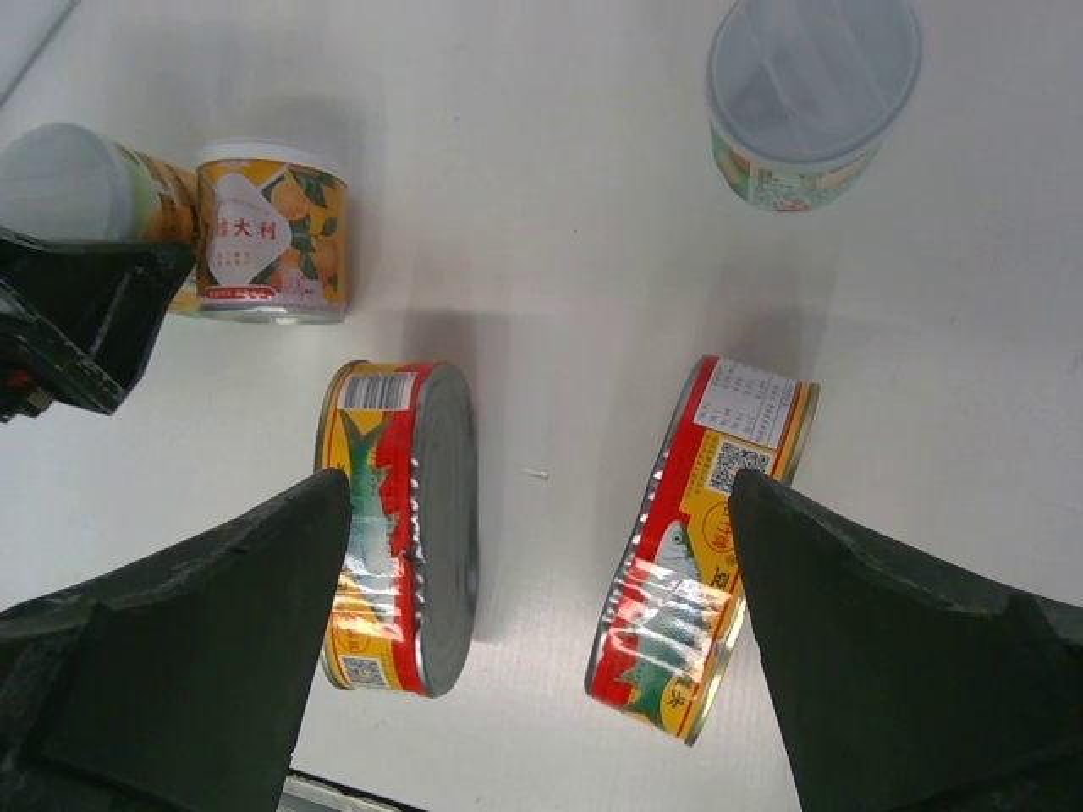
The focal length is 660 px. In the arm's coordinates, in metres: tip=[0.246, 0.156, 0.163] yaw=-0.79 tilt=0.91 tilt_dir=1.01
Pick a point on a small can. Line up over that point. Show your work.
Small can: pixel (273, 198)
Where the gripper would land: (634, 437)
Offset right in the image ≈ -0.148 m
Offset up in the image ≈ 0.103 m
Image right, in the arm's axes = (cos(yaw), sin(yaw)) = (cos(-0.79), sin(-0.79)) = (0.704, -0.710)
Image up, in the arm's axes = (-sin(yaw), cos(yaw)) = (0.710, 0.704)
Move = offset right × image right + offset up × image up = -0.148 × (0.704, -0.710) + 0.103 × (0.710, 0.704) = (-0.031, 0.178) m
New position = tip + move = (0.246, 0.156) + (-0.031, 0.178) = (0.215, 0.334) m
Length of the move = √((-0.031)² + 0.178²) = 0.181 m
Lined up to begin with (within 0.02 m)? 0.181 ≥ 0.02, so no
